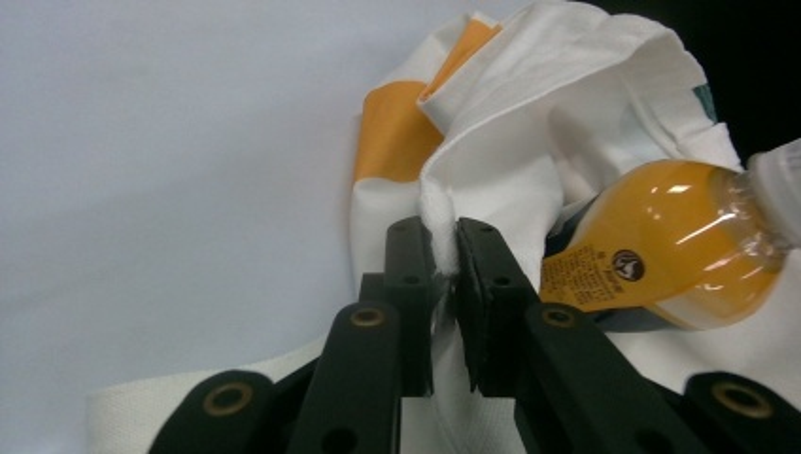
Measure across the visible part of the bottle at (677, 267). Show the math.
True size ≈ 5.5 cm
Endpoints: (661, 160), (686, 327)
Size in the image = √((686 - 661)² + (327 - 160)²) = 169 px
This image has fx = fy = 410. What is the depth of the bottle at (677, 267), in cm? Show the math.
Depth = focal length · true size / size in the image = 410 · 5.5 / 169 = 13.3 cm
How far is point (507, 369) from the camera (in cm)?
8.1
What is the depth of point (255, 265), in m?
0.194
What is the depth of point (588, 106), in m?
0.163
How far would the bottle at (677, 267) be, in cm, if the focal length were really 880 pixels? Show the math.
Depth = focal length · true size / size in the image = 880 · 5.5 / 169 = 28.6 cm
